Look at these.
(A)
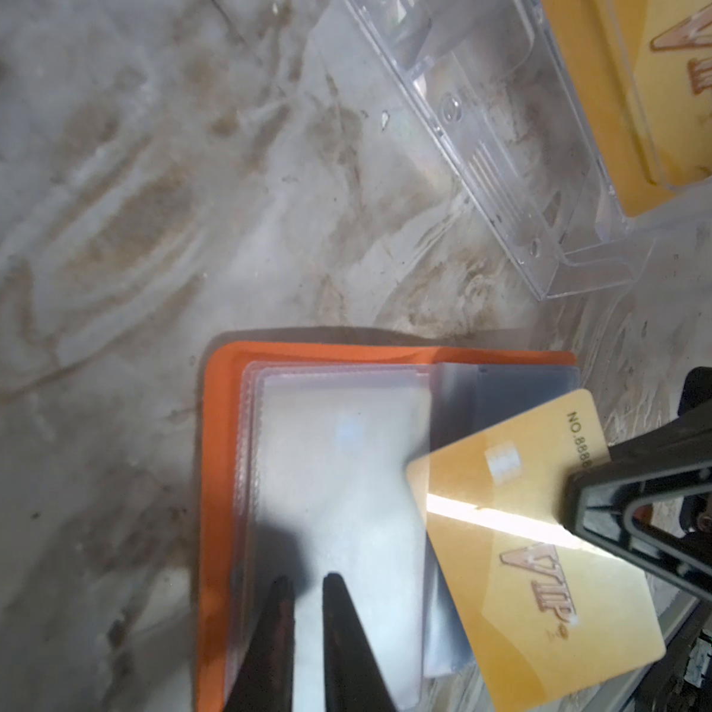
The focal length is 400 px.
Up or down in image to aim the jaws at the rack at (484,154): up
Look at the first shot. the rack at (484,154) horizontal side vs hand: right
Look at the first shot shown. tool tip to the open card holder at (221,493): 3.2 cm
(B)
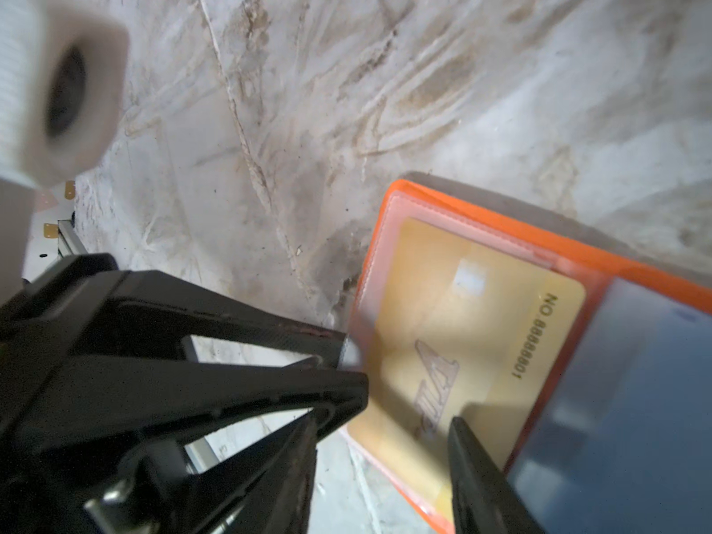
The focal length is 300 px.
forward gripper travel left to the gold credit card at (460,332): 1.2 cm
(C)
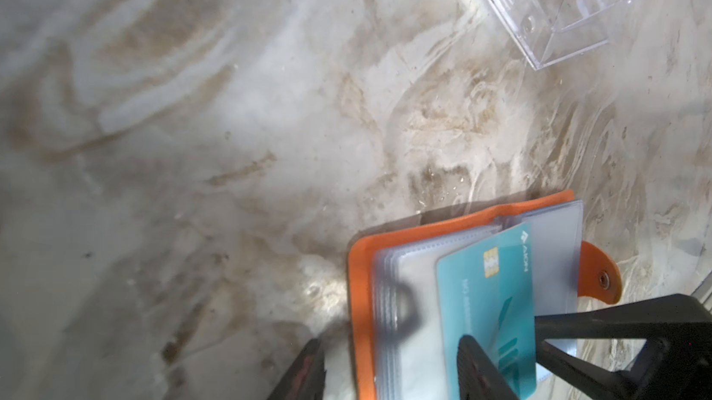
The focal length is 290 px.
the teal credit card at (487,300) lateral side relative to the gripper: right
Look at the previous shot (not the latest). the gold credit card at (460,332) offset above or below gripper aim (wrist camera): 2.8 cm up
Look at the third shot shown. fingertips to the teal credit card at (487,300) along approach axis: 2.8 cm
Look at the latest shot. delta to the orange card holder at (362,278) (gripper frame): 0.9 cm left / 1.7 cm up / 1.8 cm forward
